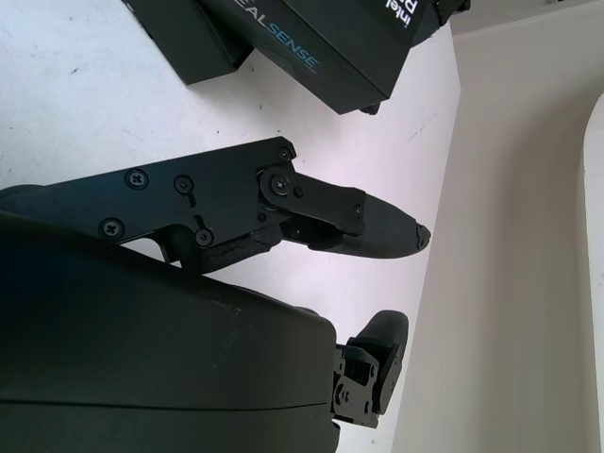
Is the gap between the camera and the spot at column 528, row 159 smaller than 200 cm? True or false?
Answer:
True
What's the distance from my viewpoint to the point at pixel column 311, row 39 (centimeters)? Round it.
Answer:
About 16 cm
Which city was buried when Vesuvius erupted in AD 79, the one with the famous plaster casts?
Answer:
That was Pompeii.
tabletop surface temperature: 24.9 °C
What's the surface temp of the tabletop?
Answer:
24.9 °C
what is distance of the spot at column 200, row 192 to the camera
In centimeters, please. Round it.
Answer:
About 8 cm
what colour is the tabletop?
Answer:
The tabletop is white.
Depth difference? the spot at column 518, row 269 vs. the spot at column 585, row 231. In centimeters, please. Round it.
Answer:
About 13 cm
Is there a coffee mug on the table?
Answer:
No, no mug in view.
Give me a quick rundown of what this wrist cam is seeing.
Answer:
A mechanical hand with jointed, screwed-together fingers reaches in from the left over a tabletop. Near the top there's a box with Intel RealSense printing on it. Beyond the table edge on the right is a plain beige surface.
